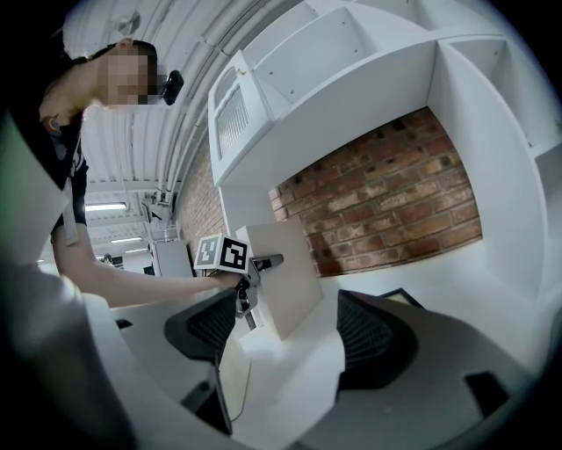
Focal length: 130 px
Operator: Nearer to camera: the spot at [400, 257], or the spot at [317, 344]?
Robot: the spot at [317, 344]
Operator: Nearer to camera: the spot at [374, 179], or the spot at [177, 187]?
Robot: the spot at [374, 179]
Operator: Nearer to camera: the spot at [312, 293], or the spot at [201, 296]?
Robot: the spot at [201, 296]
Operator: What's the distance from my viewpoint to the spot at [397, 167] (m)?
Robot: 0.341m
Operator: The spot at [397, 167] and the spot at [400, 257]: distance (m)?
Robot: 0.301m
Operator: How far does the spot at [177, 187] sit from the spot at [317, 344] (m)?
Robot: 3.126m
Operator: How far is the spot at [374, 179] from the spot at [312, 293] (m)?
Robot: 0.451m
